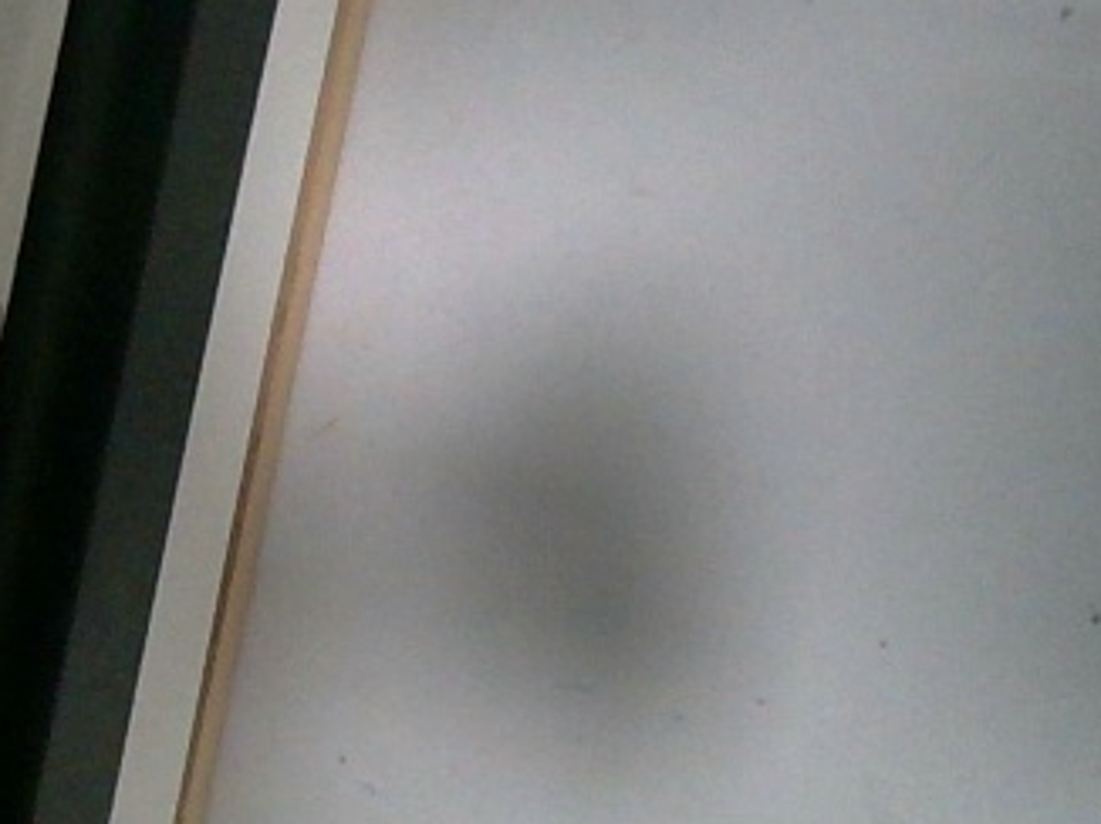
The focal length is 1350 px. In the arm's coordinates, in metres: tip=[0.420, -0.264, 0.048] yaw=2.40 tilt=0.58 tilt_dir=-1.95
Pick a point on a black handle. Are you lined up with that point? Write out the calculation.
Black handle: pixel (126, 410)
Where the gripper would land: (634, 634)
Error right in the picture ≈ -0.016 m
Error up in the picture ≈ 0.025 m
Picture right, in the arm's axes = (cos(yaw), sin(yaw)) = (cos(2.40), sin(2.40)) = (-0.737, 0.675)
Picture up, in the arm's axes = (-sin(yaw), cos(yaw)) = (-0.675, -0.737)
Move = error right · picture right + error up · picture up = -0.016 · (-0.737, 0.675) + 0.025 · (-0.675, -0.737) = (-0.005, -0.029) m
Goal = tip + move = (0.420, -0.264) + (-0.005, -0.029) = (0.415, -0.293) m
Distance to move = √((-0.005)² + (-0.029)²) = 0.029 m
Lined up (within 0.02 m)? 0.029 ≥ 0.02, so no
